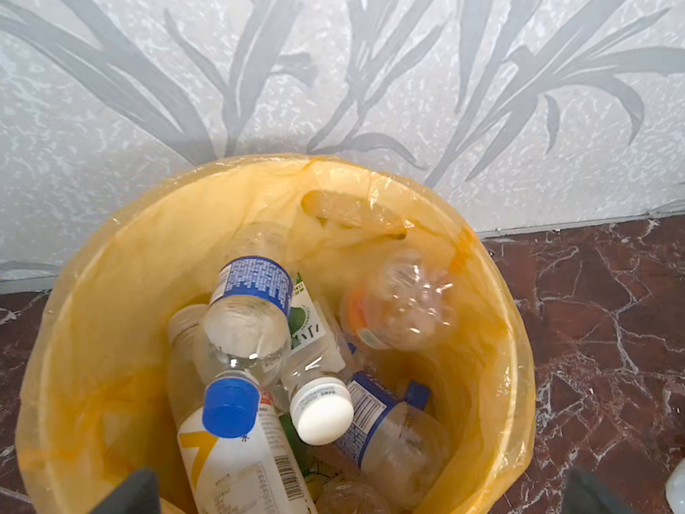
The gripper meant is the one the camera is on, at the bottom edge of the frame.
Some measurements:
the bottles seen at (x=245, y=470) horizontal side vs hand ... Left
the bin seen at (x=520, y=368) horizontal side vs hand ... Right
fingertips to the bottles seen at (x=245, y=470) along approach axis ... 12.5 centimetres
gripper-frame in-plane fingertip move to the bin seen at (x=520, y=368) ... Right by 8.6 centimetres, down by 7.9 centimetres
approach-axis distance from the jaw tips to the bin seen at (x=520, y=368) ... 12.3 centimetres
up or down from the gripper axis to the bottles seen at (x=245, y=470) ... Down
